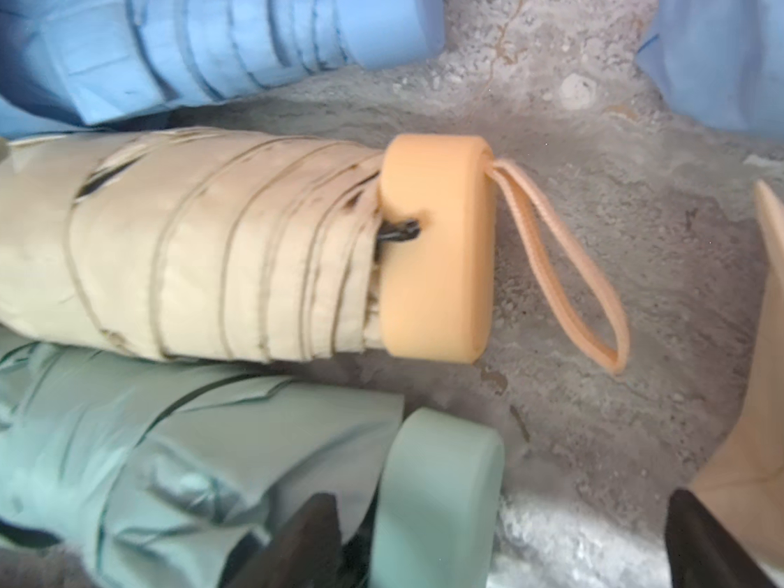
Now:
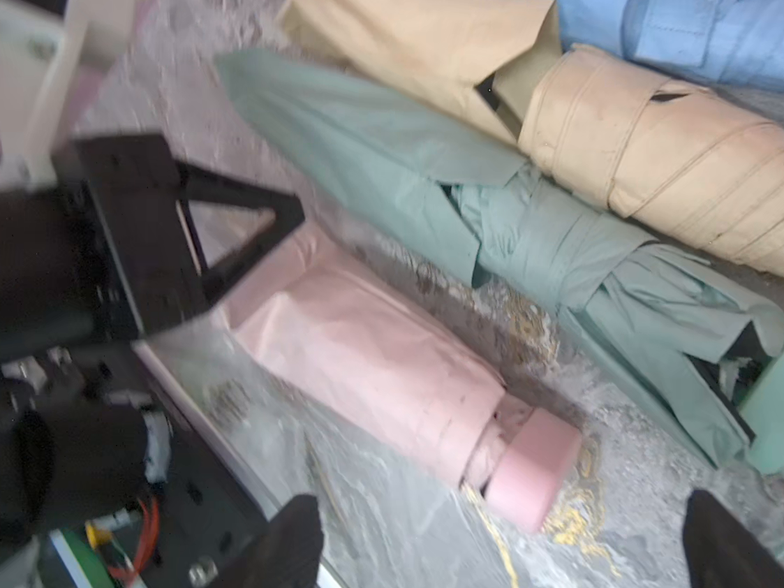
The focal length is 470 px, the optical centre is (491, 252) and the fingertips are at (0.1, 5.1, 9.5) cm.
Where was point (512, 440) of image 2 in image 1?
out of view
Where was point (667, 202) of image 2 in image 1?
[177, 331]
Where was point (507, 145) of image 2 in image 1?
out of view
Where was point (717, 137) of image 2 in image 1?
[166, 215]
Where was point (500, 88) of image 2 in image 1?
out of view
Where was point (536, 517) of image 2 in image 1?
out of view
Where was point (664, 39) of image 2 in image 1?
[100, 84]
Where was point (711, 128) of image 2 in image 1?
[157, 204]
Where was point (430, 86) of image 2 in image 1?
out of view
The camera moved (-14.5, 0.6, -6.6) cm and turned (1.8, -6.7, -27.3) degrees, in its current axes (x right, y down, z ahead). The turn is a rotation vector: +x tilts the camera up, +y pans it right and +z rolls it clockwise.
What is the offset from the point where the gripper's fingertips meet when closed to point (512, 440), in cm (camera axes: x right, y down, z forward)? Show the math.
Match in image 1: out of view, so can't triangulate
Depth by eye ~ 19.5 cm
Right of the camera ~ 0.8 cm
Down from the camera ~ 7.3 cm
Offset = (right, down, depth) - fingertips = (0.8, 7.3, 19.5) - (0.1, 5.1, 9.5) = (0.7, 2.2, 10.0) cm
Between the fingers? no
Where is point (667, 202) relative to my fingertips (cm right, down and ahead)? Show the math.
Match in image 1: (177, 331)
Lens distortion: small
Without the rotation = (177, 331) rotated by (-1.8, 6.7, 27.3) degrees = (245, 209)
Shift in x = 245 - 667 = -422 px
Pixels from centre = 245 - 491 = -246 px
Depth = (focal length * move right - pixels from centre * move ahead) / shift = (470 * (-14.5) - (-246) * (-6.6)) / (-422) = (-6815 - 1623.6) / (-422) = -8438.6 / (-422) = 20.0 cm
Right of the camera ~ 7.4 cm
Down from the camera ~ -2.0 cm
Offset = (right, down, depth) - fingertips = (7.4, -2.0, 20.0) - (0.1, 5.1, 9.5) = (7.3, -7.1, 10.5) cm
Between the fingers? no
